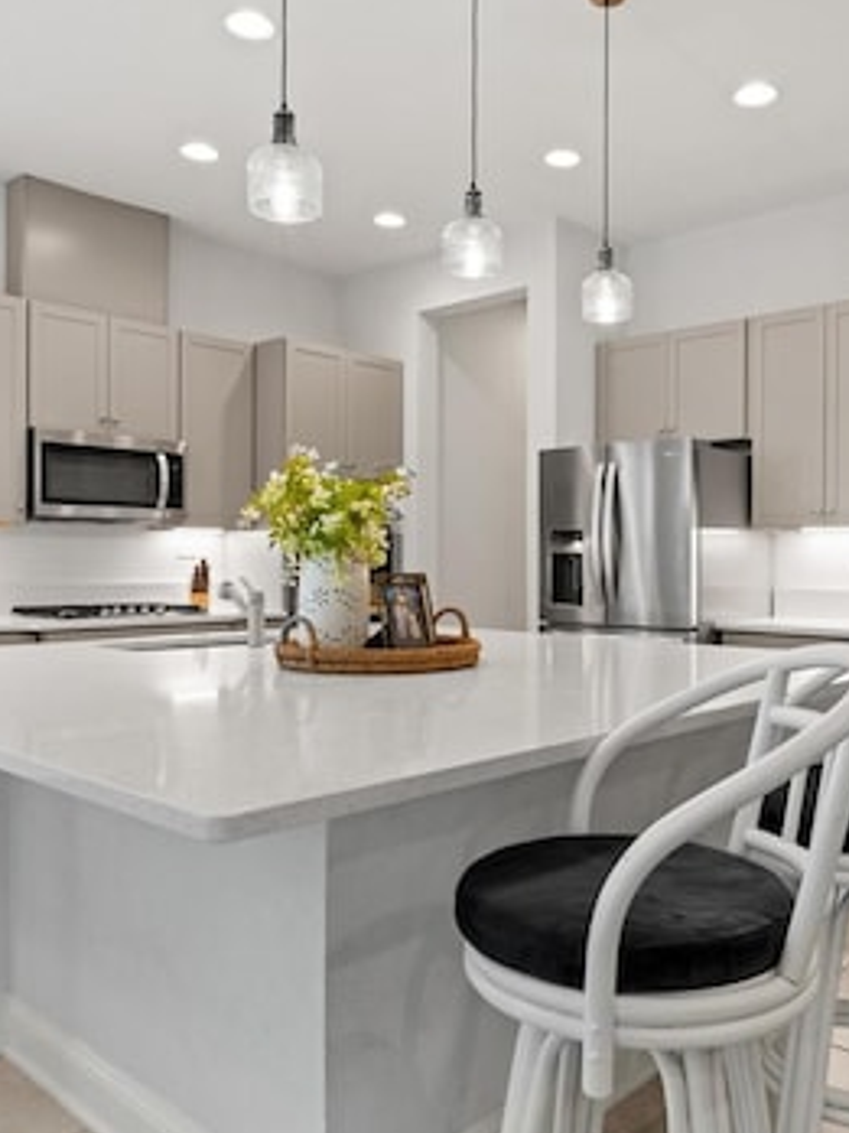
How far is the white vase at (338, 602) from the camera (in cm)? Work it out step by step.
Opposite edges: (331, 557), (331, 647)
Actual span ≈ 20.8 cm
Span in the image = 647 − 557 = 90 px
Focal length ≈ 980 px
Depth = focal length × actual span / span in the image = 980 × 20.8 / 90 = 226.5 cm
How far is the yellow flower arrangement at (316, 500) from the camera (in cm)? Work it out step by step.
Opposite edges: (242, 508), (389, 541)
Actual span ≈ 34.7 cm
Span in the image = √((389 − 242)² + (541 − 508)²) = 151 px
Depth = focal length × actual span / span in the image = 980 × 34.7 / 151 = 225.2 cm
